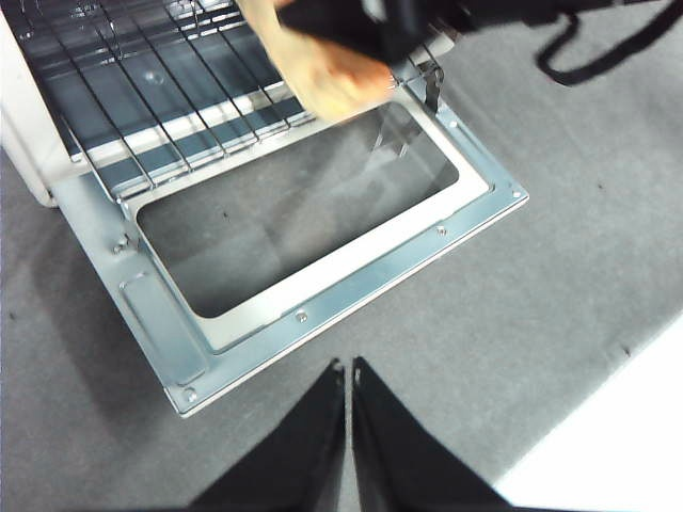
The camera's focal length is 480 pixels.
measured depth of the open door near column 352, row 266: 319 mm
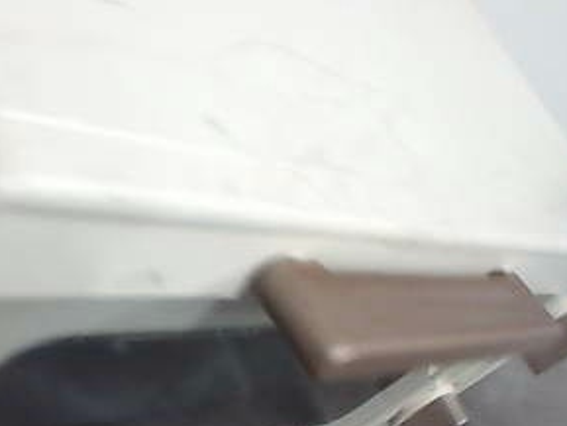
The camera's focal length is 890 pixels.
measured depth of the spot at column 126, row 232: 150 mm
